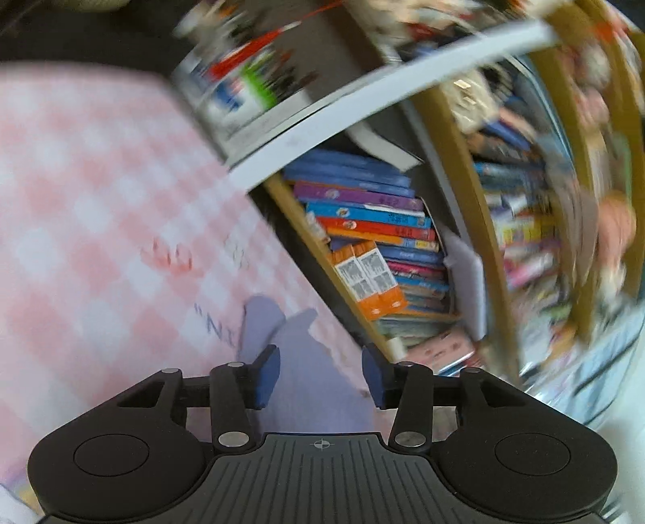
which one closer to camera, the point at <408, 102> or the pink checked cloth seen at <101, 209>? Going with the pink checked cloth seen at <101, 209>.
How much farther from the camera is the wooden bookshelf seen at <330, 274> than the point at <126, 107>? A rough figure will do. Looks like 297 mm.
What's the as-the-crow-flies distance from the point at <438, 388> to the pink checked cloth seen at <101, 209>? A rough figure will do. About 202 mm apart.
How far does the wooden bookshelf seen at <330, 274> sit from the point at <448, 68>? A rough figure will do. Close to 380 mm.
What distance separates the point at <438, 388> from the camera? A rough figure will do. 87 mm.
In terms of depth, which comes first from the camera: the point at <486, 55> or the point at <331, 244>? The closer one is the point at <486, 55>.
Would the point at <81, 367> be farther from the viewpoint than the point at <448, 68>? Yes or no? No.
